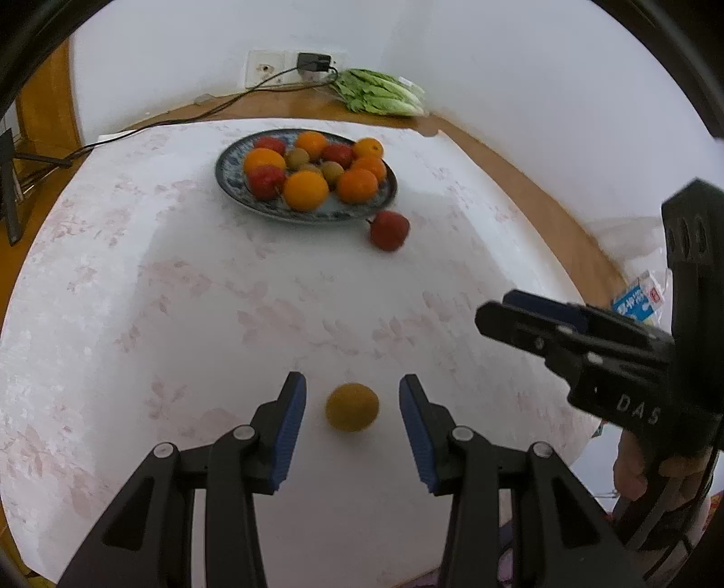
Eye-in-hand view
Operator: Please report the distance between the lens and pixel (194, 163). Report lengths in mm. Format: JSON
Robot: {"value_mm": 234}
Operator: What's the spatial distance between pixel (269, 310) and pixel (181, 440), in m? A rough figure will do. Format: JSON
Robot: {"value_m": 0.10}
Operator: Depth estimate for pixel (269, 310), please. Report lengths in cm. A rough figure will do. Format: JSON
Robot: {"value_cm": 17}
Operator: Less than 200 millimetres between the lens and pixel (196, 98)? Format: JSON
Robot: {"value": false}
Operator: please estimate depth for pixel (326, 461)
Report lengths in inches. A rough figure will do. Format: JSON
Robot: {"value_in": 5}
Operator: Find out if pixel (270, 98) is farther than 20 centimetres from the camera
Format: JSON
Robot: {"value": true}
